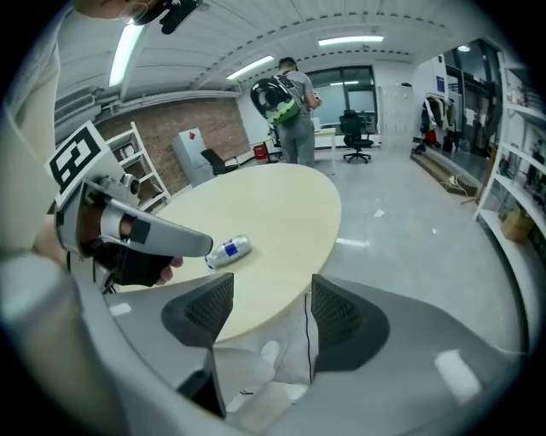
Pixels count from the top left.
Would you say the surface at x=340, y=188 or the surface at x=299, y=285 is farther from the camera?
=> surface at x=340, y=188
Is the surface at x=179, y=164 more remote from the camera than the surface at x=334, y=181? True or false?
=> true
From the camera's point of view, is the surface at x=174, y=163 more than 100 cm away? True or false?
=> true
